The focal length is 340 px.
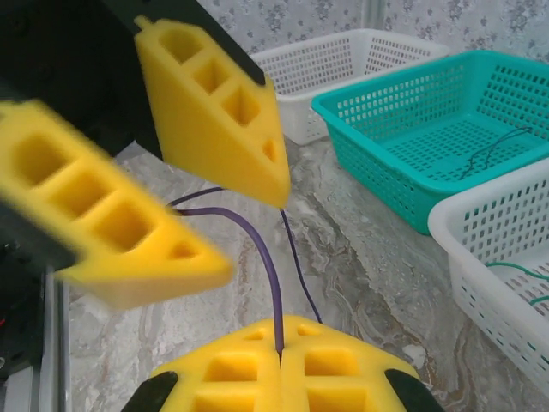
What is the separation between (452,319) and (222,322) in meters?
0.225

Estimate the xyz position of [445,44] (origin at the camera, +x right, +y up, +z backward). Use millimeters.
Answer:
(324, 309, -633)

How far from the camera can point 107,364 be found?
12.55 inches

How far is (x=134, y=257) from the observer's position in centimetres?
7.5

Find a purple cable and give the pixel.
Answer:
(270, 266)

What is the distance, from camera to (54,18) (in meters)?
0.091

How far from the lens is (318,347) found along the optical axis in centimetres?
7.2

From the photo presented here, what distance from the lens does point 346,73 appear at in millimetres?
776

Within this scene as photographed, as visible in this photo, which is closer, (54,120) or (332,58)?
(54,120)

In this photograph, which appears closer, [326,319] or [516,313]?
[516,313]

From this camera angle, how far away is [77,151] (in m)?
0.075

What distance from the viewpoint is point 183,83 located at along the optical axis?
0.094 m

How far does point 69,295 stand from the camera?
1.268ft

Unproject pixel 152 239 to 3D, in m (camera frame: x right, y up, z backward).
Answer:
(-0.029, -0.008, -0.078)

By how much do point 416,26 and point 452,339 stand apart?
2.046 feet

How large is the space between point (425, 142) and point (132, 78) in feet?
1.751

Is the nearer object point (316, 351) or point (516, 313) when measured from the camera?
point (316, 351)

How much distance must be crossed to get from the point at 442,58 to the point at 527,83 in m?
0.130
